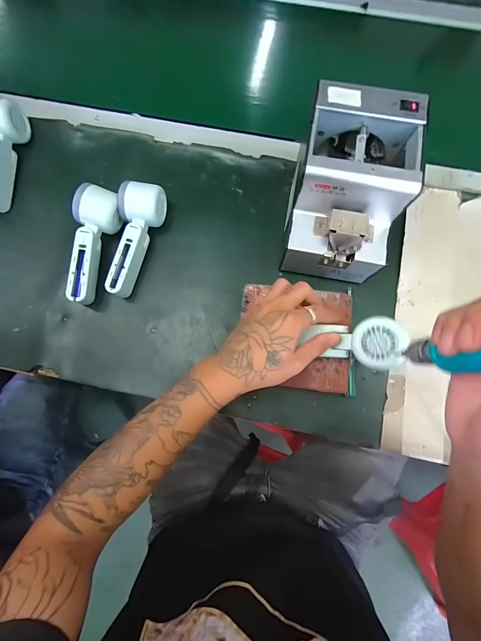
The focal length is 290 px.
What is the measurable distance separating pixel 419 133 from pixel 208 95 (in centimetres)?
194.3

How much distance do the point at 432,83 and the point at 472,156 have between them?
1.437 feet

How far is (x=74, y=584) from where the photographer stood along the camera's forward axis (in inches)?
9.89

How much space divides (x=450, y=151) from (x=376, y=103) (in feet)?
5.952

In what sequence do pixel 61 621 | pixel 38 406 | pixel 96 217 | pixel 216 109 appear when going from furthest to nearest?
pixel 216 109 > pixel 38 406 > pixel 96 217 > pixel 61 621

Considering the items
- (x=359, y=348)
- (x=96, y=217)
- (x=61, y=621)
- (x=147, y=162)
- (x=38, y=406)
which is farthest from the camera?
(x=38, y=406)

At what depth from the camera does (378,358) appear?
319 millimetres

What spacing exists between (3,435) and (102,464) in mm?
441

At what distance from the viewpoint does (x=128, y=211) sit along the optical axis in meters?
0.417

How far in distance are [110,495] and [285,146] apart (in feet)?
1.724

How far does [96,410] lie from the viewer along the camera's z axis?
897 mm

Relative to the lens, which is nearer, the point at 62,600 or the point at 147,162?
the point at 62,600

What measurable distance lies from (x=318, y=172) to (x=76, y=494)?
0.413 meters

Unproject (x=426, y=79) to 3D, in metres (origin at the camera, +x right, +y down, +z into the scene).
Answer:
(0.958, -1.248, 1.507)

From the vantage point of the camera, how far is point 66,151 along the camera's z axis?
1.584ft

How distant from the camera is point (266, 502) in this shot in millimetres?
481

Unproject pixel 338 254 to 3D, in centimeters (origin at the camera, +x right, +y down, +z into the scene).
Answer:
(12.4, -8.3, 36.8)

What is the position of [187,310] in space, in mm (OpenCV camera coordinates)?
(-77, -15, 428)

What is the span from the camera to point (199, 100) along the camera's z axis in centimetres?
182.9

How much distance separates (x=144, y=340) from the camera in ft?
1.385

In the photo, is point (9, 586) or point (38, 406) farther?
point (38, 406)

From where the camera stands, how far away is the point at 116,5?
1.429 metres

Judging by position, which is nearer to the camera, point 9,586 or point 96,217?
point 9,586
